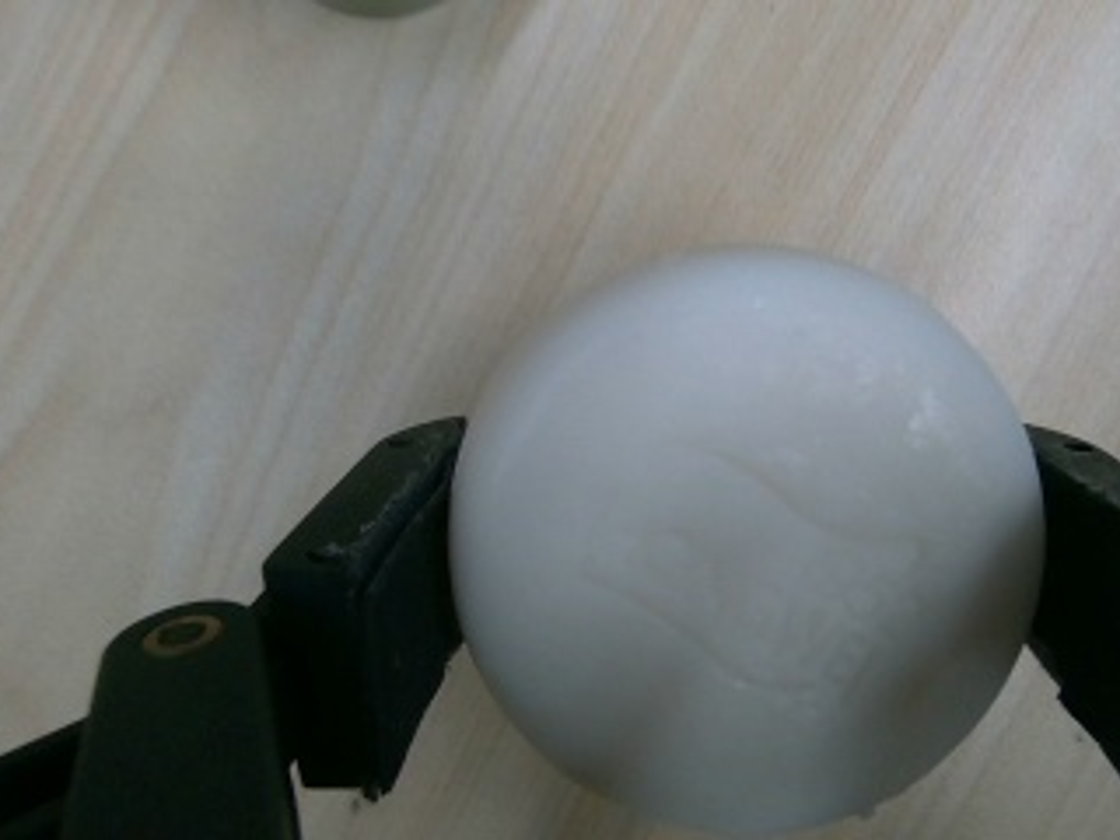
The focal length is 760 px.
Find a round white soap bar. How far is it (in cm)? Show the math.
Pixel: (747, 516)
Edges: (453, 540), (1041, 540)
Apparent size = 1041 - 453 = 588 px
Physical size: about 6.1 cm
Distance from the camera = focal length * physical size / apparent size = 760 * 6.1 / 588 = 7.9 cm
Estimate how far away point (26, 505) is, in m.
0.13
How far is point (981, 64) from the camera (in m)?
0.13
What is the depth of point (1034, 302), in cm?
13.5
